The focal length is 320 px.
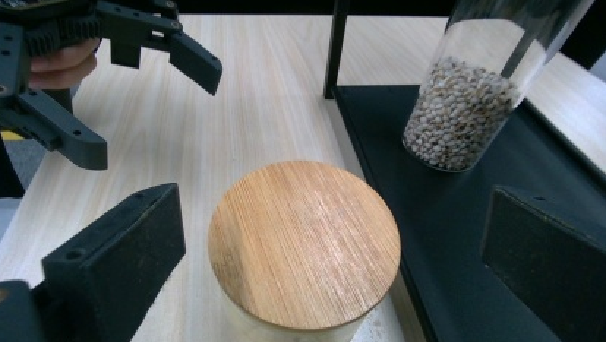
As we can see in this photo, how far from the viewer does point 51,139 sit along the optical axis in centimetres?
17.1

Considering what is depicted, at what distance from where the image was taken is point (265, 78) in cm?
41.1

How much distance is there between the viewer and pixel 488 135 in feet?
0.92

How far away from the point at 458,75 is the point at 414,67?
229 millimetres

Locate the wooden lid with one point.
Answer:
(305, 240)

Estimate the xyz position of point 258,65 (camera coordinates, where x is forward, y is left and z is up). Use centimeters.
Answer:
(43.2, 6.0, 14.4)

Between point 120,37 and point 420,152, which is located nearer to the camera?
point 120,37

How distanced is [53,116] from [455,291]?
278 mm

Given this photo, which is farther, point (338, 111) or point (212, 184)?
point (338, 111)

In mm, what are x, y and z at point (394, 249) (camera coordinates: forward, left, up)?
(150, -43, -37)

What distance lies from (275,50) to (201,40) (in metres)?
0.11

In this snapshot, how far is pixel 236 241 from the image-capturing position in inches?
5.72

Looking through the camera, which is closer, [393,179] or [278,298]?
[278,298]

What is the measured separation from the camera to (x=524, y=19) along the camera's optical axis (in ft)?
0.69

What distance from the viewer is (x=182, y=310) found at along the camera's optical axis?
212mm

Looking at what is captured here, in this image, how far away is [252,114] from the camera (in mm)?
359

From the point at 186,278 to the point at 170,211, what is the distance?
16.5 cm

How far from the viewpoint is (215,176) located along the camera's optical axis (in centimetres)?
29.4
